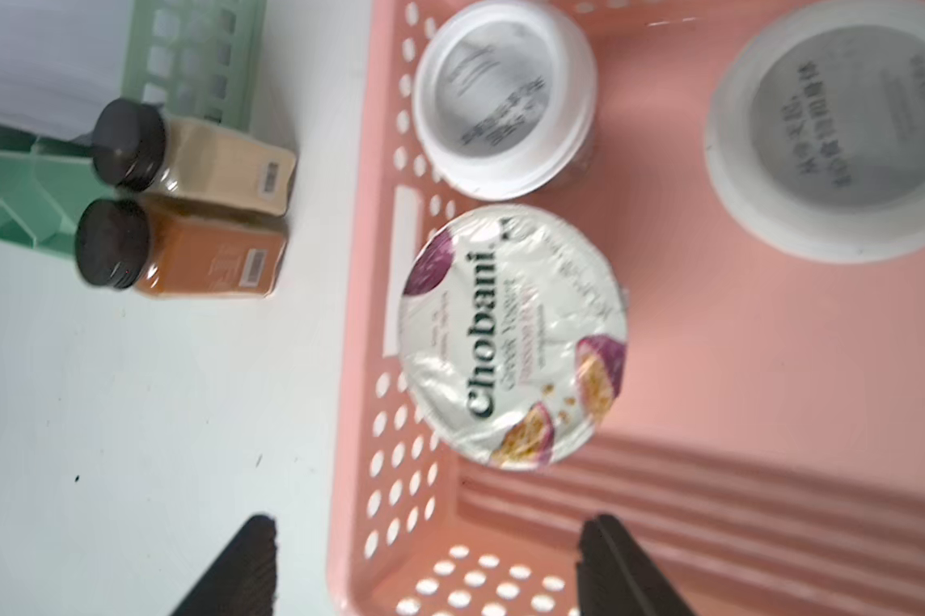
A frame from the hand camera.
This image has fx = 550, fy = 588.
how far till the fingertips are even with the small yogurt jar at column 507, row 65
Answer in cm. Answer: Around 14.5cm
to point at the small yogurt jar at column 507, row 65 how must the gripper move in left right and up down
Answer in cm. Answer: 3.0cm right, 4.9cm up
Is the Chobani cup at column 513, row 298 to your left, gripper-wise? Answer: No
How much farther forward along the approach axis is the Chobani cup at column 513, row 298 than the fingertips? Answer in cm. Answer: Around 11.8cm
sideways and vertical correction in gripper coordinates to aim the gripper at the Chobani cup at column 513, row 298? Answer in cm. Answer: 3.4cm right, 2.9cm down
